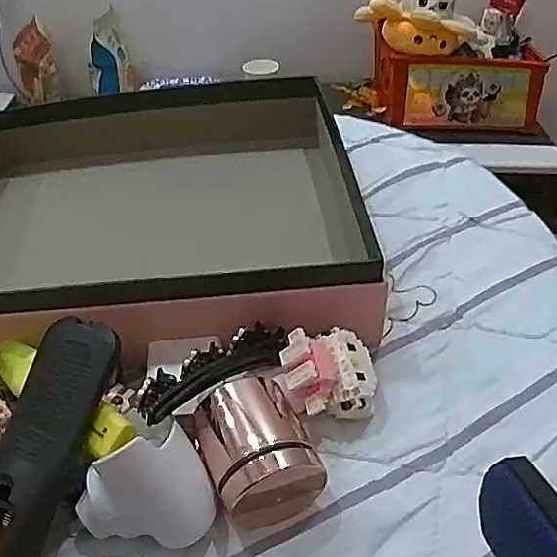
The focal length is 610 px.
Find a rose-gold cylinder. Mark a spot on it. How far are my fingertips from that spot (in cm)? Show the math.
Where the fingertips would meet: pixel (228, 458), depth ≈ 12.9 cm
Rose-gold cylinder: pixel (264, 466), depth ≈ 24.0 cm
Ahead = object depth - fingertip depth = 24.0 - 12.9 = 11.1 cm
Right of the fingertips ≈ 1.5 cm
Down from the fingertips ≈ 3.5 cm
Distance = √(ahead² + right² + down²) = √(11.1² + 1.5² + 3.5²) = 11.7 cm
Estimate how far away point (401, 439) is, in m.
0.281
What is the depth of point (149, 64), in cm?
131.3
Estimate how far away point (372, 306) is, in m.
0.310
